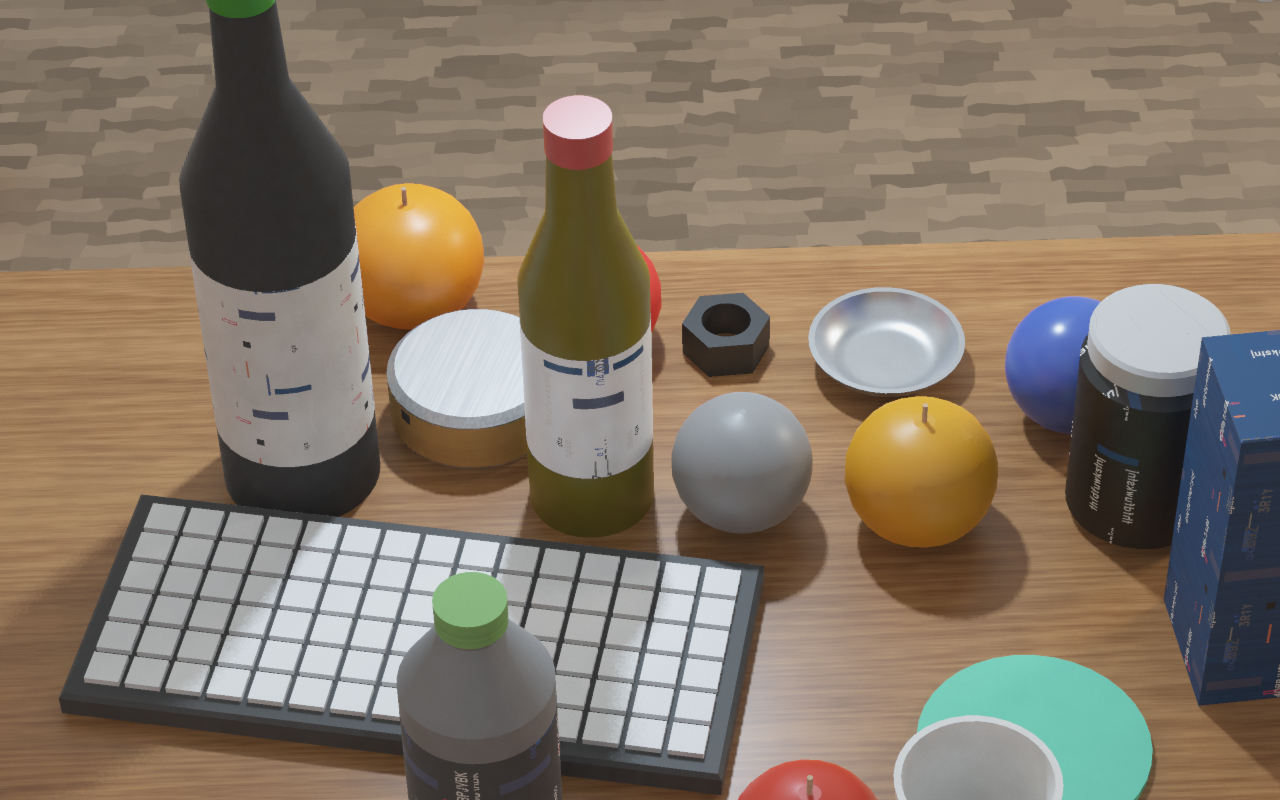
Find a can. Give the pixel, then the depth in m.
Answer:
[460,389], 1.513 m

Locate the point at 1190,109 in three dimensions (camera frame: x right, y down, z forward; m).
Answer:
(0.520, -0.275, 2.958)

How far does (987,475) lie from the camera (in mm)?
1448

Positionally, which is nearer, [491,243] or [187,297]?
[187,297]

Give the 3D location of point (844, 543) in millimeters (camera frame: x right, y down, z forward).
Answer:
(97, 68, 1483)

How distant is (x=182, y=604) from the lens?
1438 millimetres

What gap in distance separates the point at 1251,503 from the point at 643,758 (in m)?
0.285

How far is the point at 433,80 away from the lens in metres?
3.010

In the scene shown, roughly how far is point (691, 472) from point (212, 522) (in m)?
0.228

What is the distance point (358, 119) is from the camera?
9.738 ft

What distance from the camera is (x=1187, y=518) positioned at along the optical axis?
1.393 m

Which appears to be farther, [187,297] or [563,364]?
[187,297]

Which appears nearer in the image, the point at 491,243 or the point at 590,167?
the point at 590,167

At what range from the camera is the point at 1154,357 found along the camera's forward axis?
1.404 metres

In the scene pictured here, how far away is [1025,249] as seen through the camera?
163.3cm

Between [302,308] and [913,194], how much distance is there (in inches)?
60.33

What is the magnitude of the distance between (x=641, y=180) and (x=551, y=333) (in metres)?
1.505

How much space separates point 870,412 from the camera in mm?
1547
